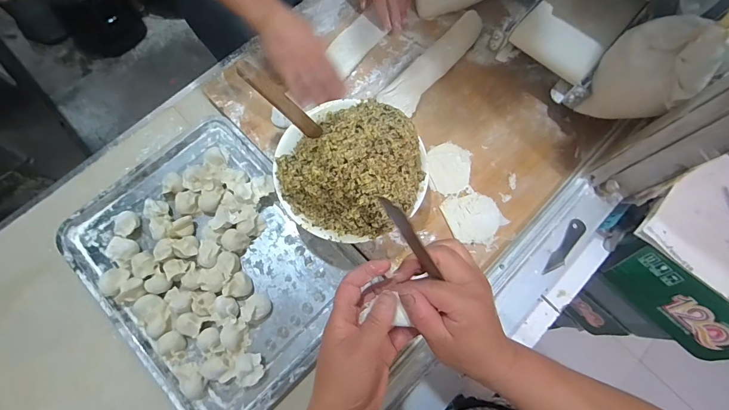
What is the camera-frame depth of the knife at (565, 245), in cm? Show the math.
Edges: (577, 218), (544, 274)
True span parallel to the image plane ≈ 9.9 cm
Span in the image = √((577 - 544)² + (274 - 218)²) = 65 px
Focal length ≈ 350 px
Depth = focal length · true span / span in the image = 350 · 9.9 / 65 = 53.3 cm
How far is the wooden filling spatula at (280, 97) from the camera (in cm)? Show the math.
Edges: (239, 62), (320, 136)
True span parallel to the image plane ≈ 16.0 cm
Span in the image = √((320 - 239)² + (136 - 62)²) = 110 px
Depth = focal length · true span / span in the image = 350 · 16.0 / 110 = 50.9 cm
